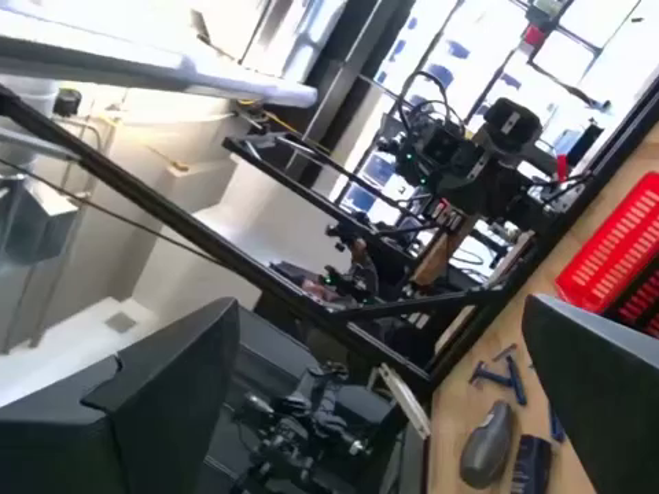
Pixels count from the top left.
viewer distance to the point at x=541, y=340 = 97 millimeters.
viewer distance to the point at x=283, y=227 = 4371 millimeters.
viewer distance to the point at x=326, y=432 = 952 millimeters.
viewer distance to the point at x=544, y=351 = 96 millimeters.
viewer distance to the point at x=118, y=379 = 67 millimeters.
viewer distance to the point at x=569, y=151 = 2367 millimeters.
